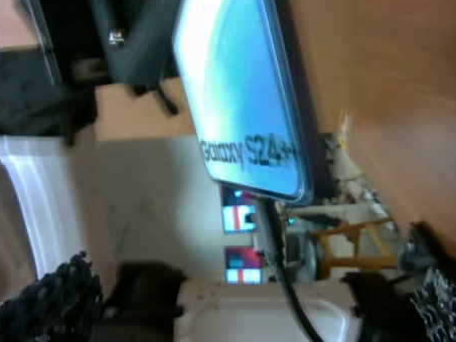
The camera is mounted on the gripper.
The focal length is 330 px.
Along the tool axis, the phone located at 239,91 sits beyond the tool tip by 1.9 cm.
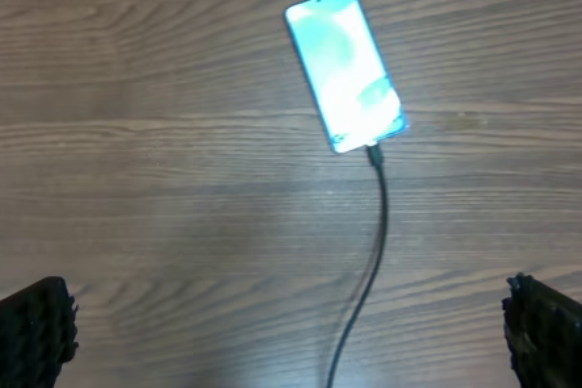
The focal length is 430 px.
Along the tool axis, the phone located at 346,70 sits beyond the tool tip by 34.4 cm.
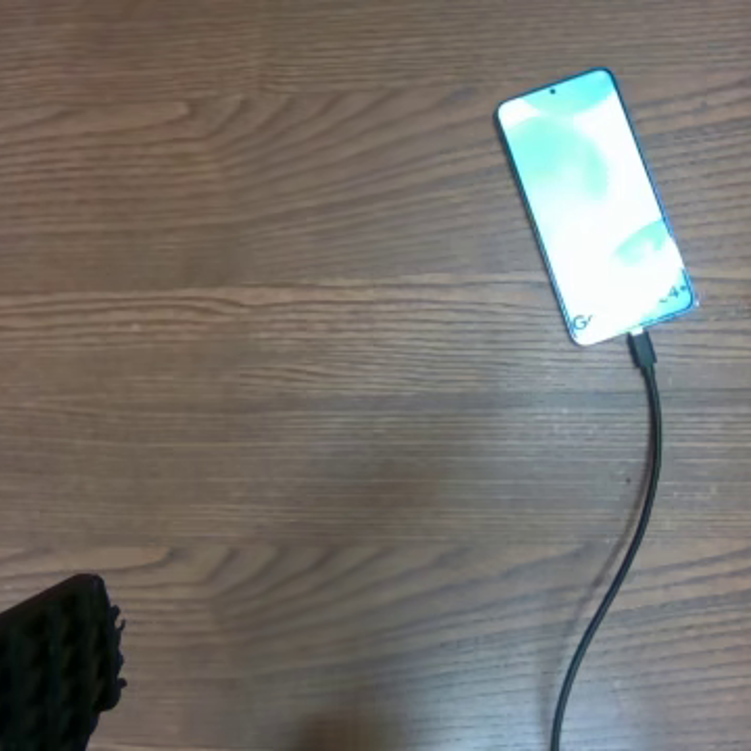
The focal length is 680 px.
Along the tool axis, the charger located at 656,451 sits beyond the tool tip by 26.6 cm.
